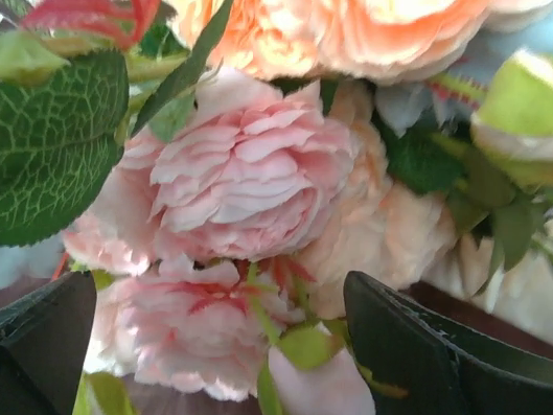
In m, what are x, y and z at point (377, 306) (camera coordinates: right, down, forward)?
(0.026, 0.026, 0.120)

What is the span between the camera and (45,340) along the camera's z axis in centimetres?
10.1

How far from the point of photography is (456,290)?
0.219m

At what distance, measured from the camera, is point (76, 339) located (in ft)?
0.404

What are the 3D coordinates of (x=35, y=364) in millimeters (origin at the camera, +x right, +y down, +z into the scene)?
(-54, 35, 95)

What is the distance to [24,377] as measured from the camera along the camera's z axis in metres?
0.090

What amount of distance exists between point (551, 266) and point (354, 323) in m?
0.122

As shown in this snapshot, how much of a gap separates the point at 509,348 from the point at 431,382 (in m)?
0.016

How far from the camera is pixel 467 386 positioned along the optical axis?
77mm

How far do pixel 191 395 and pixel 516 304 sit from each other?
16.2 centimetres

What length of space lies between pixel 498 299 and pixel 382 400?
122 mm

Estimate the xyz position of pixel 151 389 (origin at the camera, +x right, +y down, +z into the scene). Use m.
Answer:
(-0.069, 0.099, 0.238)

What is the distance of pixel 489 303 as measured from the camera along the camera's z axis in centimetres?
21.3

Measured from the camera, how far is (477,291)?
0.216 m

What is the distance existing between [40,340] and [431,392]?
0.085 meters

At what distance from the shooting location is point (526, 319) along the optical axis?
0.207 meters

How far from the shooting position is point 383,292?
0.122 m
